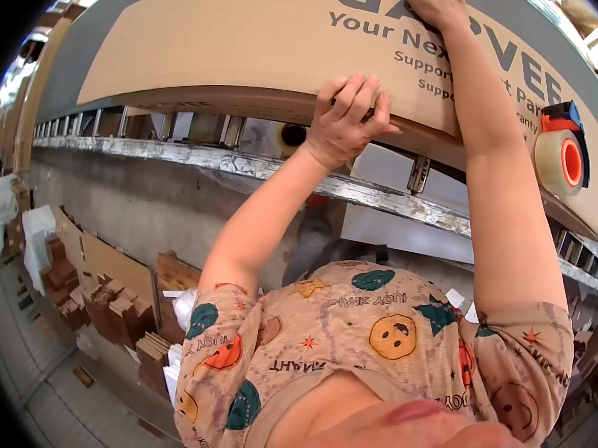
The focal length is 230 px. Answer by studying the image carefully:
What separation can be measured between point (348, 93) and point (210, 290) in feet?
0.928

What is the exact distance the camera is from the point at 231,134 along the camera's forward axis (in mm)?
452

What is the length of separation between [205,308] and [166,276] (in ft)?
4.930

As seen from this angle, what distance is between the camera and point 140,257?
1.571 metres

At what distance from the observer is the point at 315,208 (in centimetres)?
122.7

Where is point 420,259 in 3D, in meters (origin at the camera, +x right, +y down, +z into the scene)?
(0.723, 0.207, 1.233)

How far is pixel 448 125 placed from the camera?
0.735 feet

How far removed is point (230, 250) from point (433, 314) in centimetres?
24.7

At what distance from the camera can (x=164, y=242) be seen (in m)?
1.523

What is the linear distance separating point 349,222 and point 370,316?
2.865 ft

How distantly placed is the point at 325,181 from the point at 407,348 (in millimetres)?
350

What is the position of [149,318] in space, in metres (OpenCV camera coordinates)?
(-1.320, 0.791, 1.569)

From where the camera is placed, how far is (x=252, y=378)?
16.2cm

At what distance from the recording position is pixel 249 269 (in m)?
0.298

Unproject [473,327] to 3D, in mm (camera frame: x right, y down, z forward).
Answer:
(139, 83, 131)

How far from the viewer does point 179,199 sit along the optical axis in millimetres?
1446

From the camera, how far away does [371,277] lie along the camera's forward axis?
0.840ft

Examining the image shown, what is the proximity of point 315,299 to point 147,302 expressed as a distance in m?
1.878
